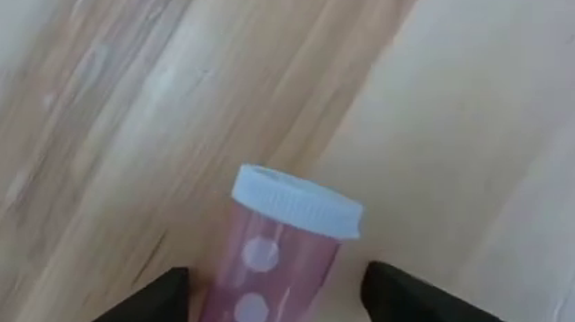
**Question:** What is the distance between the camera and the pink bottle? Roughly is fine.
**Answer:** 9 cm

